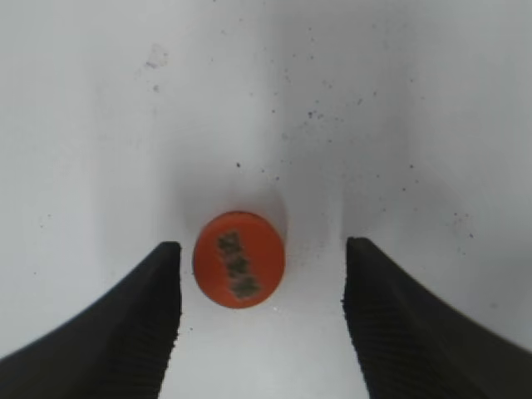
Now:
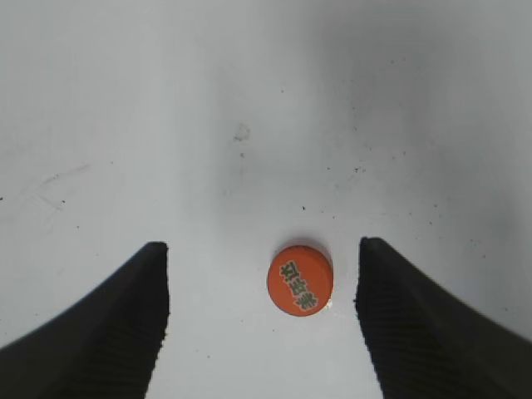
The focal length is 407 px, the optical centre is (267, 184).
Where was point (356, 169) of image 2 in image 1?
[310, 114]
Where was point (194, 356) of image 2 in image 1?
hidden
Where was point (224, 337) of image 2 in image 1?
hidden
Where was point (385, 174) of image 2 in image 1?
[346, 119]
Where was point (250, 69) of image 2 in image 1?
out of view
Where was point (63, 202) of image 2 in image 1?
out of view
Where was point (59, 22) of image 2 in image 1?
out of view
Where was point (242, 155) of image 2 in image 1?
[156, 87]
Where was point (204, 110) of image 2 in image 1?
[104, 21]
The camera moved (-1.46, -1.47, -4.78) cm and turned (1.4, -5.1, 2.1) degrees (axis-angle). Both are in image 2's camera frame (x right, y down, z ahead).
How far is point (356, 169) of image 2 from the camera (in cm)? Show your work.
Same point in image 1: (310, 114)
Lens distortion: small
With the camera's turn undone = (310, 114) rotated by (-1.4, 5.1, -2.1) degrees = (344, 121)
Parallax in y = 121 - 169 = -48 px
Pixels from centre = 121 - 184 = -63 px
Depth = (focal length * move down - pixels from centre * move ahead) / parallax = (407 * (-1.47) - (-63) * (-4.78)) / (-48) = (-598.29 - 301.14) / (-48) = -899.43 / (-48) = 18.7 cm
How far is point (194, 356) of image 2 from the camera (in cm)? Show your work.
Same point in image 1: hidden, so can't triangulate
Depth by eye: about 20.7 cm
